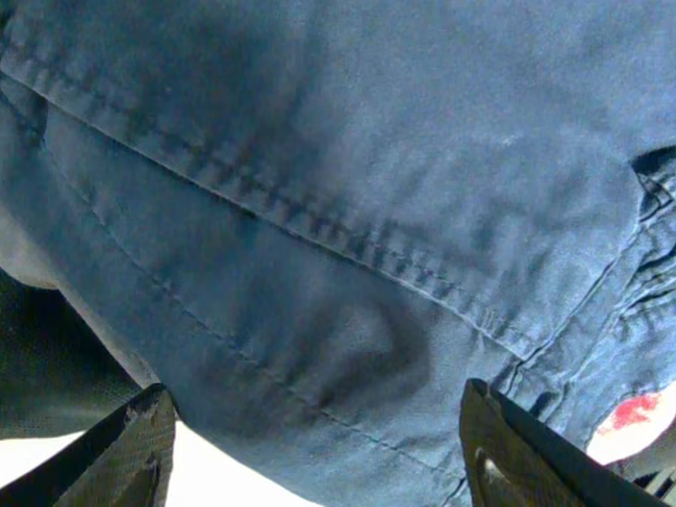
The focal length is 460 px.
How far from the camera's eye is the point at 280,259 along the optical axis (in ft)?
0.351

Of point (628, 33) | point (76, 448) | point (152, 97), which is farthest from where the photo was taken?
point (628, 33)

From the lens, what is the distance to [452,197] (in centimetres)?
11.7

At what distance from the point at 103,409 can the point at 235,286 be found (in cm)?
5.7

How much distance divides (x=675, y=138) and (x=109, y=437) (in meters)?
0.152

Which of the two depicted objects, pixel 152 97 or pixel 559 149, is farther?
pixel 559 149

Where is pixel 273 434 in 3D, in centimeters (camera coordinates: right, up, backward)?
(-1.5, -4.3, -10.8)

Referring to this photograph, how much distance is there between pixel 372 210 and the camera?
0.111 m

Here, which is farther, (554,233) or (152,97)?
(554,233)

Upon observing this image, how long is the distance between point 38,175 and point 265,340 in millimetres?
64

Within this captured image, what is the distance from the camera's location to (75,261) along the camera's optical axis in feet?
0.330

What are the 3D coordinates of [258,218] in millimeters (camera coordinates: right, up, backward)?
(-18, 8, -105)

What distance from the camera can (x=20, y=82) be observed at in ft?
0.314

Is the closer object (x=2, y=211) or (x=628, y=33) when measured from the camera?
(x=2, y=211)

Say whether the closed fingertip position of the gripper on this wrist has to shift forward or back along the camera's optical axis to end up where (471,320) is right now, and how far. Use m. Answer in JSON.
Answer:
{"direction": "forward", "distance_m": 0.019}

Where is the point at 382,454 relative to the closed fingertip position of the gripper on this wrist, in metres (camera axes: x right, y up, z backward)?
(0.016, -0.014, -0.017)

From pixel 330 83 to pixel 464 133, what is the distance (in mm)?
36

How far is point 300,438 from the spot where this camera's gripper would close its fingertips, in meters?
0.017

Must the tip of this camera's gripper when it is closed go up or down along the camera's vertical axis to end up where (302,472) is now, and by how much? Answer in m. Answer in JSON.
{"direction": "down", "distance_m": 0.018}

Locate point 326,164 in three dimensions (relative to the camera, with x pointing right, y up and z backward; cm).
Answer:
(-0.3, 2.1, -10.7)

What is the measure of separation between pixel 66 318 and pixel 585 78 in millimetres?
148

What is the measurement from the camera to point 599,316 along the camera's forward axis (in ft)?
0.401

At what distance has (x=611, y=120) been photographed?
12.4 cm

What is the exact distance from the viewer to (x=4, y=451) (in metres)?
0.118

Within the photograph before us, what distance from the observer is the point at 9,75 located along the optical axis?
96 mm

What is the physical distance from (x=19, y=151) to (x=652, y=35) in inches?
6.19

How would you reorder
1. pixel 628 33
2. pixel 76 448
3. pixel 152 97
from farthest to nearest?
pixel 628 33 → pixel 152 97 → pixel 76 448
